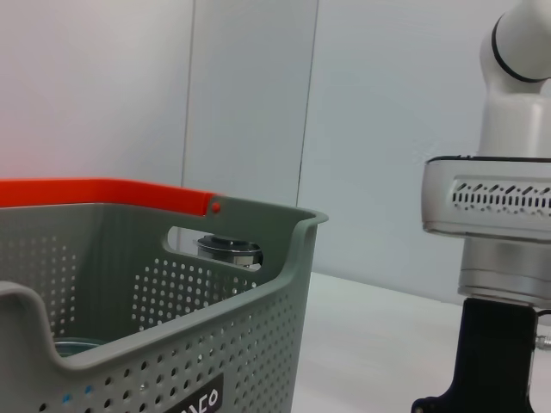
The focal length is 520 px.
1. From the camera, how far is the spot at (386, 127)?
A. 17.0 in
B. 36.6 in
B
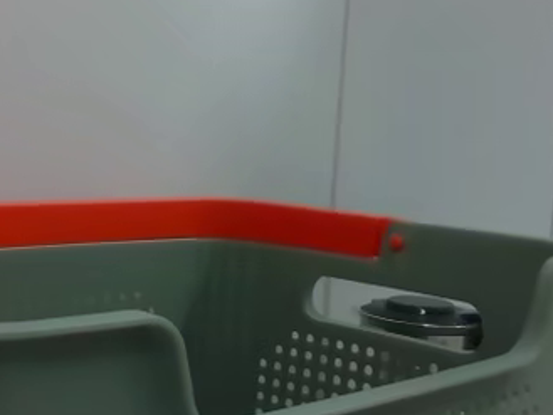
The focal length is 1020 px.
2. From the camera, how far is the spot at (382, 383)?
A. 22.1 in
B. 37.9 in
A
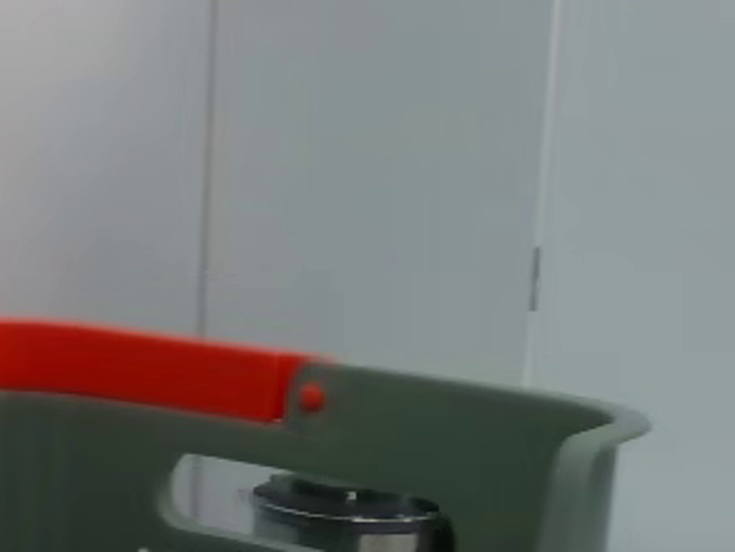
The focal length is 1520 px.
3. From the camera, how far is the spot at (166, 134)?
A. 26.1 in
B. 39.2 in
A
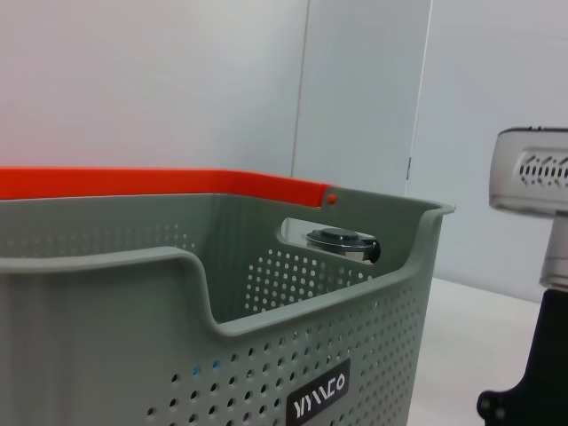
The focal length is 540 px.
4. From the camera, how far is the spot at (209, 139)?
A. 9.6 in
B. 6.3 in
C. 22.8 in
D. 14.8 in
C
